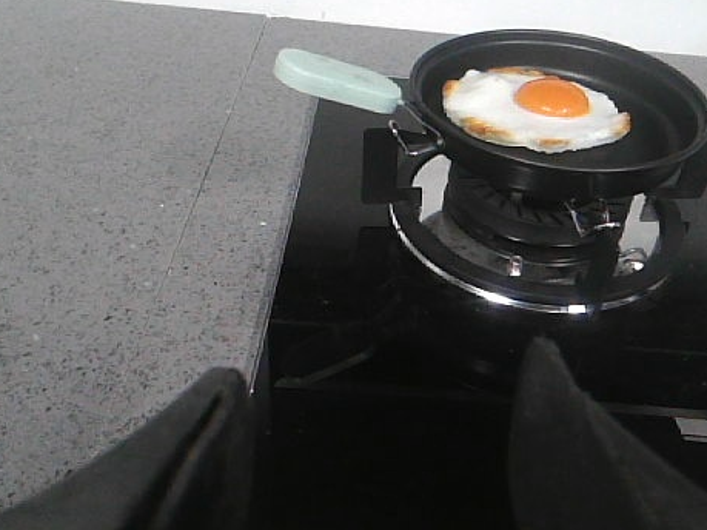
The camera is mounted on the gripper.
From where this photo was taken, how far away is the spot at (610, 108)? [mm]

429 millimetres.

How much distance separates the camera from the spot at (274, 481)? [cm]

31.8 centimetres.

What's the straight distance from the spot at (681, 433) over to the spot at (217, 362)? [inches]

8.6 inches.

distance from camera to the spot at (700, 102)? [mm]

406 millimetres.

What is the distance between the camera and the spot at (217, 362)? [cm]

36.9 centimetres.

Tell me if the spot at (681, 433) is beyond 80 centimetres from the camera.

No.

